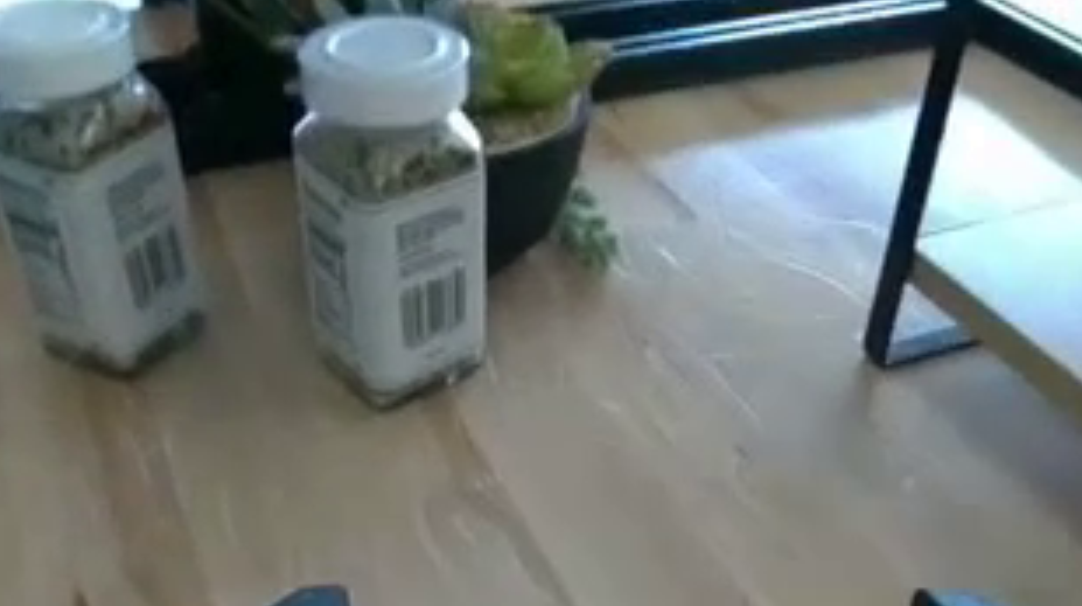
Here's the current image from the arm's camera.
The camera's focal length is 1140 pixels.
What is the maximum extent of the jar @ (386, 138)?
11.1 centimetres
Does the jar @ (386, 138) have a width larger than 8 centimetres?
no
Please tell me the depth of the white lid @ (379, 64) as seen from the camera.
29.4 centimetres
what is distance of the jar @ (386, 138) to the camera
30.1 centimetres
